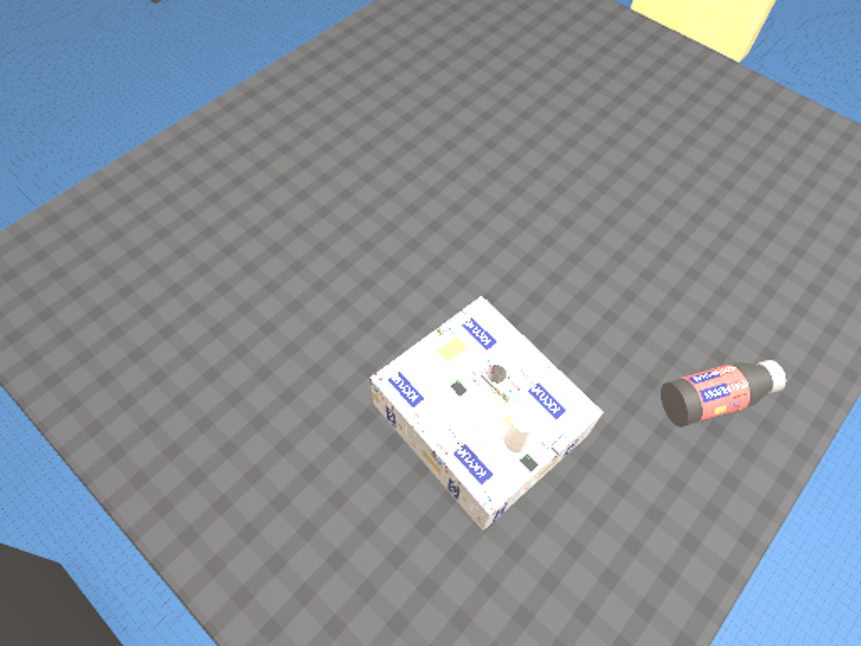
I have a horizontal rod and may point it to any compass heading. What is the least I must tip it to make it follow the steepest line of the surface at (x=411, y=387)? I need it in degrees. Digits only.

0

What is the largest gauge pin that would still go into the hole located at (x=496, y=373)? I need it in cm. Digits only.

1.8

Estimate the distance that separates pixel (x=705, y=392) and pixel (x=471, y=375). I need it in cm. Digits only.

21.1

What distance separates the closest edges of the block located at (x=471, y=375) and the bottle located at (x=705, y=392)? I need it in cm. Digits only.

8.2

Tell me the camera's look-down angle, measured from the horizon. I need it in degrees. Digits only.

60

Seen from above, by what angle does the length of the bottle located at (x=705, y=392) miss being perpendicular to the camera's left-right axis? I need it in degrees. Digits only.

71

